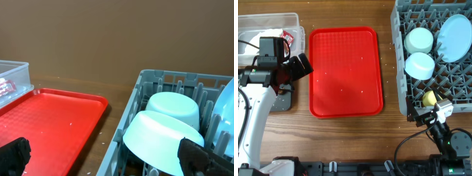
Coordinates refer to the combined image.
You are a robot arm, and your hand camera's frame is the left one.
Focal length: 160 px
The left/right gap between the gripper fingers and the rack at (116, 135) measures 20mm right.
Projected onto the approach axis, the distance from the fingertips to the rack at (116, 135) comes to 119mm.
